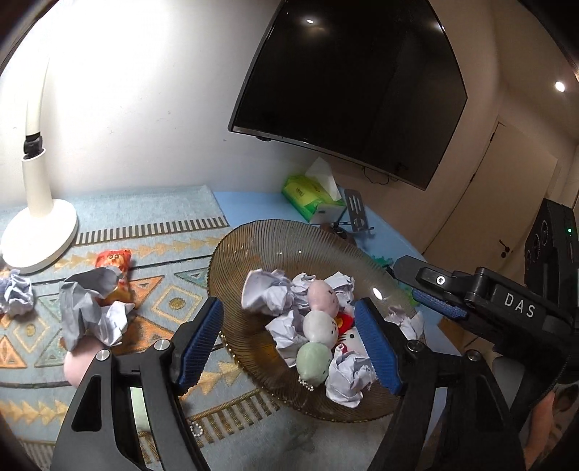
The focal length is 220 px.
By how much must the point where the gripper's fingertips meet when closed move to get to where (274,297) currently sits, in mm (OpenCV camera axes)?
(-12, 19, 79)

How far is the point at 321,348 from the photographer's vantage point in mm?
185

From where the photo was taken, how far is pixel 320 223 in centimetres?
49.9

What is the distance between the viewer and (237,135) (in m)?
0.393

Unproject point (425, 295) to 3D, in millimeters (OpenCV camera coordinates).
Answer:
(127, 49, 172)

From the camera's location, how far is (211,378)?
6.87 inches

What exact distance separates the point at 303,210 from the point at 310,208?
24 mm

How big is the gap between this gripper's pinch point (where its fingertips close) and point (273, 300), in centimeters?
8.0

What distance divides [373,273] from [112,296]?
13.34 inches

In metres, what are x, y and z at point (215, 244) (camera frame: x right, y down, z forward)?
(-0.108, 0.003, 0.324)

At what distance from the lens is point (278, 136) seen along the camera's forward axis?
1.058ft

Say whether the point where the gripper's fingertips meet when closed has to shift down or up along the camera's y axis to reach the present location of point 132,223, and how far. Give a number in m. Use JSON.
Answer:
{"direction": "up", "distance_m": 0.063}

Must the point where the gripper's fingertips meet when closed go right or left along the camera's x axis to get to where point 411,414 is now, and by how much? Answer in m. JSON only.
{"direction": "right", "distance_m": 0.036}

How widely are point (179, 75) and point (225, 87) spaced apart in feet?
0.290

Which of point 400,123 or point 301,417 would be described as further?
point 400,123

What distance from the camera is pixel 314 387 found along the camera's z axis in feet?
0.566

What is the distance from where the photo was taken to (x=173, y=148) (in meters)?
0.333

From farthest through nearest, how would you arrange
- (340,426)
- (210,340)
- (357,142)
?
1. (357,142)
2. (340,426)
3. (210,340)

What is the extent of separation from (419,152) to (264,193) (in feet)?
1.803

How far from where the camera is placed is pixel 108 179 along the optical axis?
284 millimetres

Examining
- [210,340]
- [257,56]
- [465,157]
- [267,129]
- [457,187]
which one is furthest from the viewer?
[457,187]

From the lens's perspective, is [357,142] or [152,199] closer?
[152,199]

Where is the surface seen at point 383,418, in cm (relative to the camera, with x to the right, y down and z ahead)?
(11.4, 20.9, 18.3)

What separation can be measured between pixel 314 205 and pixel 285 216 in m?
0.067

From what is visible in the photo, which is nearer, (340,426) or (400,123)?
(340,426)

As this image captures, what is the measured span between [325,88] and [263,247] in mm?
277

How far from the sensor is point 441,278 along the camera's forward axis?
10.9 centimetres
